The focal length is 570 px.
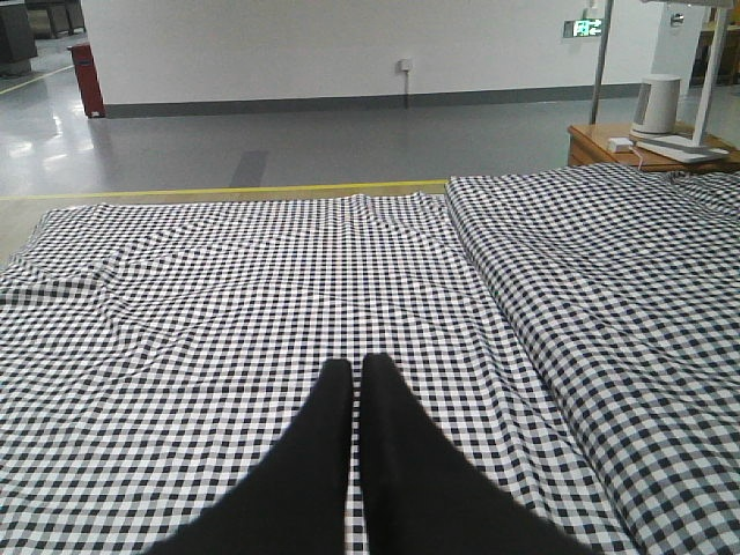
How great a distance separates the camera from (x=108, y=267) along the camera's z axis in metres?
1.162

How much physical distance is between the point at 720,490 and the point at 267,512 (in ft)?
2.009

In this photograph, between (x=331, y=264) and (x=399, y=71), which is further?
(x=399, y=71)

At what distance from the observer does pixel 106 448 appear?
0.714 meters

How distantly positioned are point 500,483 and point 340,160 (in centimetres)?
292.5

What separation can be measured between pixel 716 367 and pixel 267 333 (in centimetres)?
62.8

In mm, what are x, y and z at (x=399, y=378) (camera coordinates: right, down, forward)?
(8, 23, 107)

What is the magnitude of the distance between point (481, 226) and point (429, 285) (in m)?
0.196

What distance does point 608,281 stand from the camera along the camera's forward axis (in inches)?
35.78

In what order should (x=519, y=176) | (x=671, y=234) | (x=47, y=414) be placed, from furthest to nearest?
1. (x=519, y=176)
2. (x=671, y=234)
3. (x=47, y=414)

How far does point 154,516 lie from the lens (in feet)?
2.056

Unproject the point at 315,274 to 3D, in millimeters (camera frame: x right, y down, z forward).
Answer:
(-82, 40, 1114)

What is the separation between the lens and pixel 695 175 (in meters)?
1.458

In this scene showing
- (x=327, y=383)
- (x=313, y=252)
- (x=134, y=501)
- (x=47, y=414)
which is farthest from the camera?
(x=313, y=252)

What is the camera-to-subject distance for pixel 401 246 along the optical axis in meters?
1.213

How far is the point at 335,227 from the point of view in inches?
51.94

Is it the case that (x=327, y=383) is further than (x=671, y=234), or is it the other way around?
(x=671, y=234)

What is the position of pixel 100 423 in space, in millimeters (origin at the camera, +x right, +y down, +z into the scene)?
(-336, 222, 754)

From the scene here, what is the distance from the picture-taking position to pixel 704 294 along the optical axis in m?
0.839

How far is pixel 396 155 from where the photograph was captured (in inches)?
136.95

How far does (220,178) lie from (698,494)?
2.951m

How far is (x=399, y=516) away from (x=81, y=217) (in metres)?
1.526

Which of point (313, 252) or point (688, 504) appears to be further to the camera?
point (313, 252)
